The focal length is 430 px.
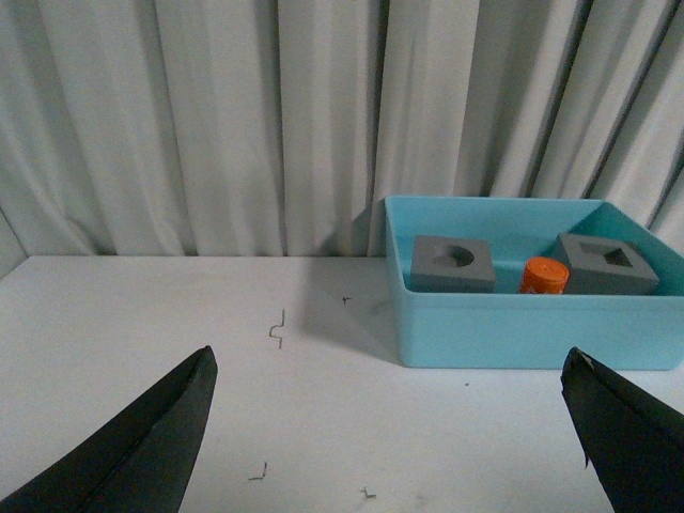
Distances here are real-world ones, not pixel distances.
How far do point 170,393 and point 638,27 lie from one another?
0.603m

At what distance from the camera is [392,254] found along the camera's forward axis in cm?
49.2

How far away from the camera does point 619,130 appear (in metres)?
0.558

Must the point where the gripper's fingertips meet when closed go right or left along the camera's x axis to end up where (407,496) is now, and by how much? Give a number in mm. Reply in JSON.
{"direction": "right", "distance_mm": 43}

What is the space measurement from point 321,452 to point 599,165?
528mm

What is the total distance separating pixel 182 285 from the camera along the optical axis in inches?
22.79

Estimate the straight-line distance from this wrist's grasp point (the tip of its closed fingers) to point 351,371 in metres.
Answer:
0.361

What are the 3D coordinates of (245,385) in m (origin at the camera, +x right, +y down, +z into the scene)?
(-0.098, 0.125, 0.434)

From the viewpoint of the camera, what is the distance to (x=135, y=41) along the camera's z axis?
0.485 meters

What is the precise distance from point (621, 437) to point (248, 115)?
0.525 metres

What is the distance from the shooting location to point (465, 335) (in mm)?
420

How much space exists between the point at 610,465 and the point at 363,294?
1.583 ft

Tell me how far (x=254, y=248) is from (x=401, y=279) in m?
0.289

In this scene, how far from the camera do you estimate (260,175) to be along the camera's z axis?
22.52 inches

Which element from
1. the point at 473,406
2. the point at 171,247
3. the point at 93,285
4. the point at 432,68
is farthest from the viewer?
the point at 171,247

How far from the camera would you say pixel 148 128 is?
1.763ft

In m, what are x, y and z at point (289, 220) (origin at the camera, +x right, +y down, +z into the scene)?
(-0.075, -0.060, 0.608)

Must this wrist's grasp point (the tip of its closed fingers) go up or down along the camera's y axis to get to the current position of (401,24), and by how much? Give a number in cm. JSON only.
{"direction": "up", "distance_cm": 28.5}

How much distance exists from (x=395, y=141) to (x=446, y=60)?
0.353ft

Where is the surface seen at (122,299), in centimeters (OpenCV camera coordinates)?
(-28.4, 4.8, 55.0)

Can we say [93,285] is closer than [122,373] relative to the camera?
No

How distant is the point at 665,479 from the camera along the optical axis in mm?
72

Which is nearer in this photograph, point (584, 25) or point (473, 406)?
point (473, 406)

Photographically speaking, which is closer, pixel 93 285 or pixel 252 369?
pixel 252 369

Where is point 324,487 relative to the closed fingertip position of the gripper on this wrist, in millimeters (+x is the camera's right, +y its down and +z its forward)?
(-23, 160, 239)

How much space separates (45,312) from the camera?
0.529m

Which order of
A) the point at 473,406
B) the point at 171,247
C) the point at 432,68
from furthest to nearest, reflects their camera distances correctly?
the point at 171,247, the point at 432,68, the point at 473,406
